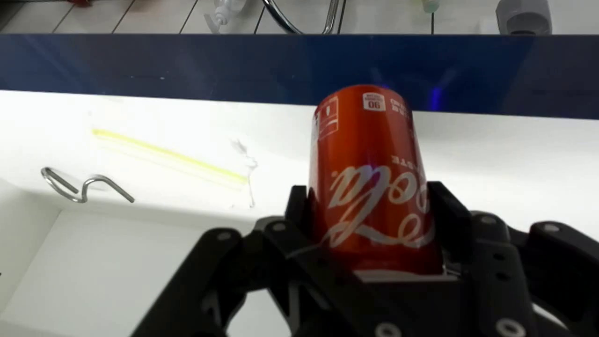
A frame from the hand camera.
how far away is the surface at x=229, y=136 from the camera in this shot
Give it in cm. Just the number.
28.4
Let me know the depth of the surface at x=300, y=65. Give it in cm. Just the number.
25.5
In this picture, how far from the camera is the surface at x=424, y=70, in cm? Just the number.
23.4
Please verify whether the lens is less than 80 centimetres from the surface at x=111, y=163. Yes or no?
Yes
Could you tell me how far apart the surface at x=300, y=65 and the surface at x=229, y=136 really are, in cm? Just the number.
8.3
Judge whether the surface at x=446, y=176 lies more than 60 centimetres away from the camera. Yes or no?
No
